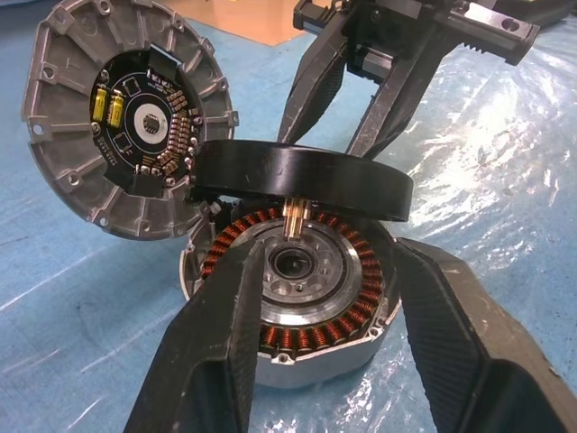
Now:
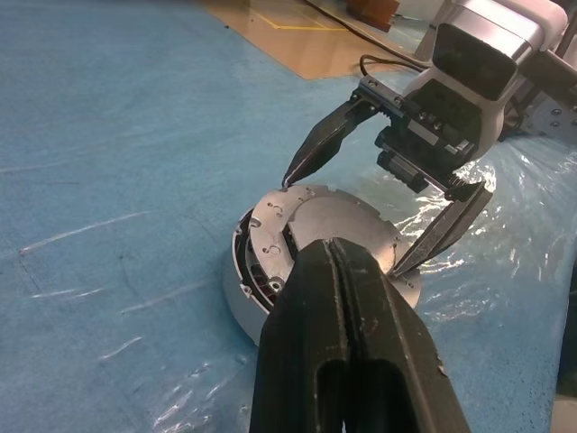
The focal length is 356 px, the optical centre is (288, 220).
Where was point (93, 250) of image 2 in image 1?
[47, 308]
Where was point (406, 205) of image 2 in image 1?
[407, 153]
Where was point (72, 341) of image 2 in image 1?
[29, 420]
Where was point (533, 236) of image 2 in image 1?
[571, 147]
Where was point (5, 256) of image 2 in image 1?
out of view
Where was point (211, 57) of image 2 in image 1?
hidden
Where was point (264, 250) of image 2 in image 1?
moved
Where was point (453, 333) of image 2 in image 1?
hidden
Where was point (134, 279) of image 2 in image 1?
[93, 329]
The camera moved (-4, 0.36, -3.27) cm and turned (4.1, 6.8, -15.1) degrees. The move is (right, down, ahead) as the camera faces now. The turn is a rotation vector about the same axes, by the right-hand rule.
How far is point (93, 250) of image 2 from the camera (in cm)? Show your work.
Same point in image 1: (47, 308)
Lens distortion: small
Without the rotation = (47, 308) rotated by (-4.1, -6.8, 15.1) degrees = (-45, 265)
Disparity in x = -45 - 93 = -138 px
Pixels from centre = -45 - 288 = -333 px
Depth = (focal length · move right - pixels from centre · move ahead) / disparity = (356 · (-4) - (-333) · (-3.27)) / (-138) = (-1424 - 1088.91) / (-138) = -2512.91 / (-138) = 18.2 cm
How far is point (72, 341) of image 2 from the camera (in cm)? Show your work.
Same point in image 1: (29, 420)
Lens distortion: small
Without the rotation = (29, 420) rotated by (-4.1, -6.8, 15.1) degrees = (-111, 386)
Disparity in x = -111 - 72 = -183 px
Pixels from centre = -111 - 288 = -399 px
Depth = (focal length · move right - pixels from centre · move ahead) / disparity = (356 · (-4) - (-399) · (-3.27)) / (-183) = (-1424 - 1304.73) / (-183) = -2728.73 / (-183) = 14.9 cm
